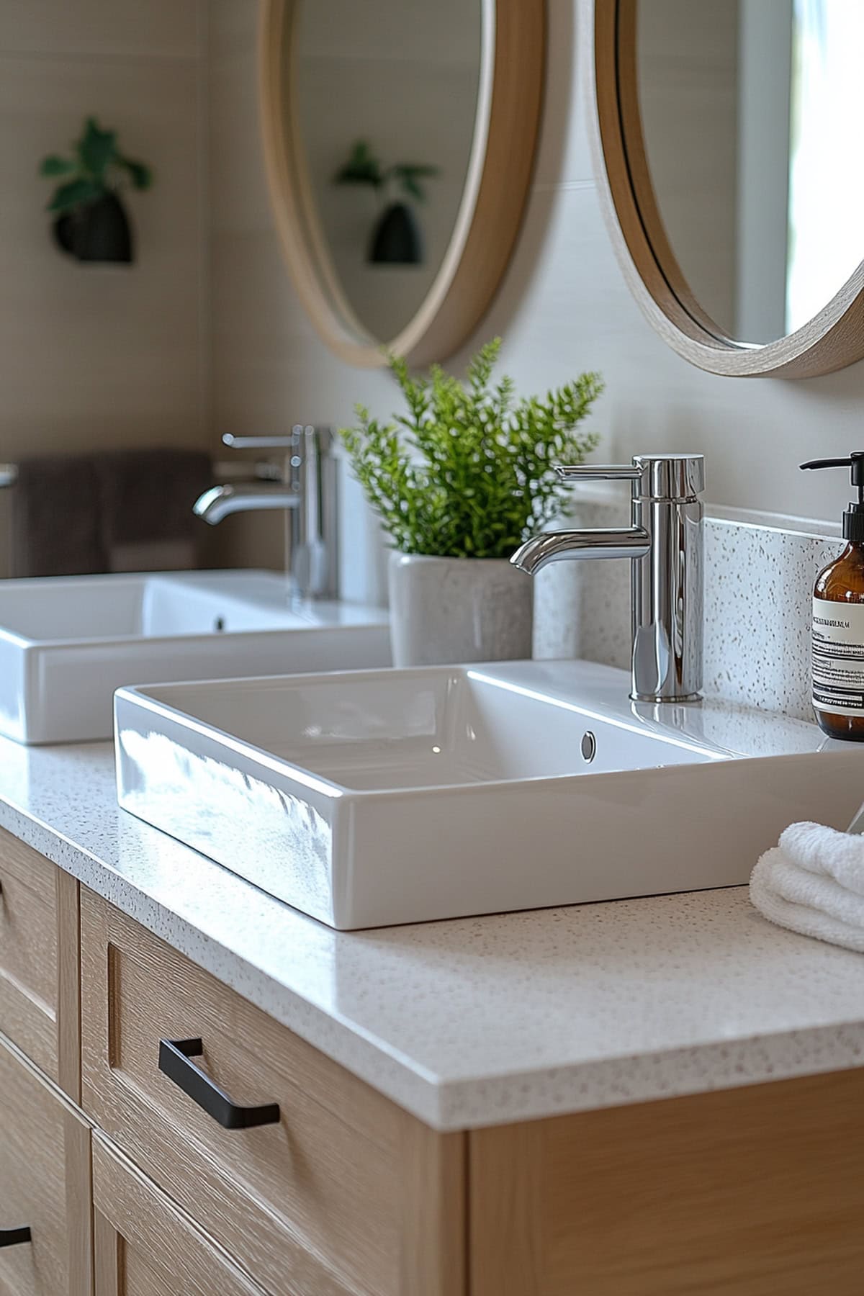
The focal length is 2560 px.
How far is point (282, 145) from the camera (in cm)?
284.4
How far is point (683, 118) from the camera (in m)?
2.154
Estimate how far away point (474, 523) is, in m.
2.283
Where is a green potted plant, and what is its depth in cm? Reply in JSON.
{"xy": [466, 502], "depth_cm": 228.5}
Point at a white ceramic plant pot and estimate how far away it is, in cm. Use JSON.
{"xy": [457, 610], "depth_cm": 227.7}
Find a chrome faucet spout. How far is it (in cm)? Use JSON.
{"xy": [651, 569], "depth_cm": 208.4}
